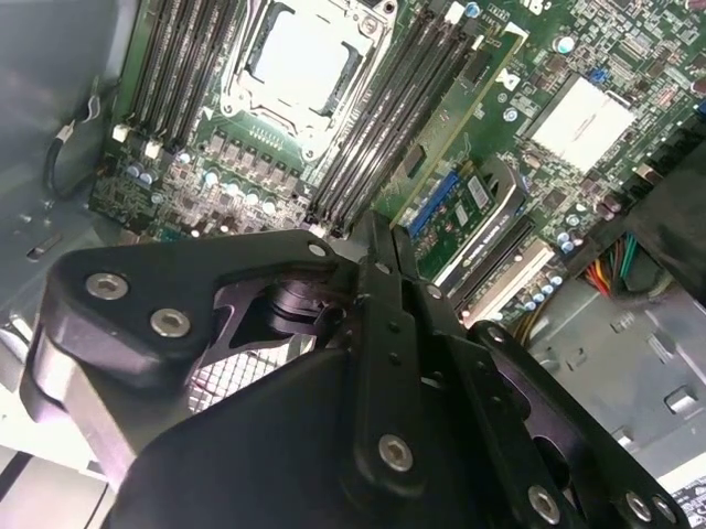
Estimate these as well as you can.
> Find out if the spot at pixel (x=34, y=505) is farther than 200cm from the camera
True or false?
False
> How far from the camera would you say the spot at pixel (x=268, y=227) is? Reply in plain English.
Somewhere near 31.0cm.
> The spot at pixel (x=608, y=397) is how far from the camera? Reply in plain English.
Around 25.4cm.
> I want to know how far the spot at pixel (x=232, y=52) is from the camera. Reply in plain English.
About 24.7cm.
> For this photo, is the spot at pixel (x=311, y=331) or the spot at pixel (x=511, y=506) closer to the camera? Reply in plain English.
The closer one is the spot at pixel (x=511, y=506).
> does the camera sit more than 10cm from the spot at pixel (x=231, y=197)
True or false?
True
